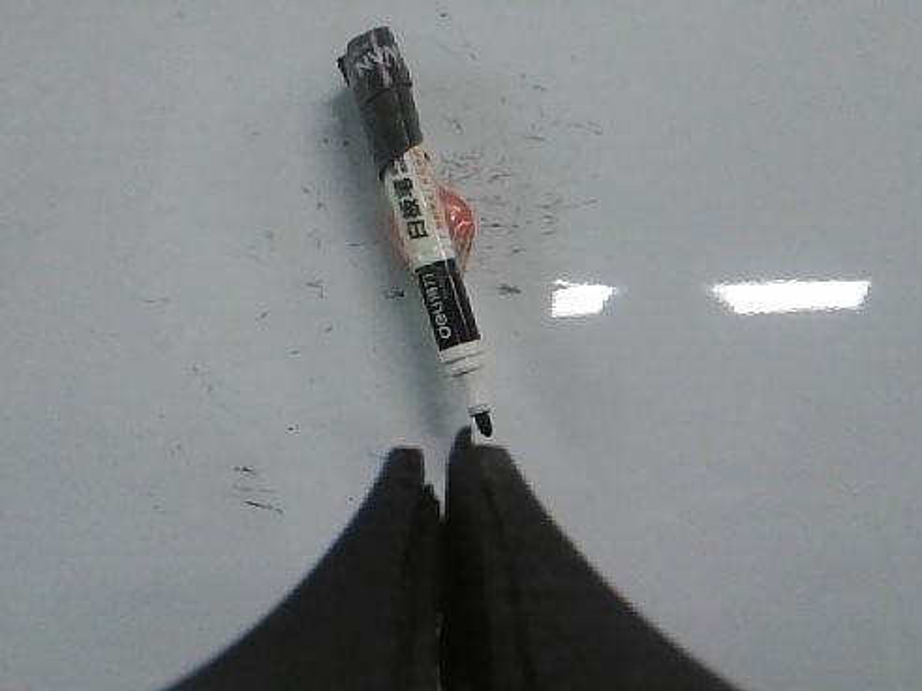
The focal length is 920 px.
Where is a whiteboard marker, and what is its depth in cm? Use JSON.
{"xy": [372, 68], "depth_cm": 30.2}
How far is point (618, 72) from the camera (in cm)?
32.8
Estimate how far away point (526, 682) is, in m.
0.07
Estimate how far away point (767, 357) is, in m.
0.32
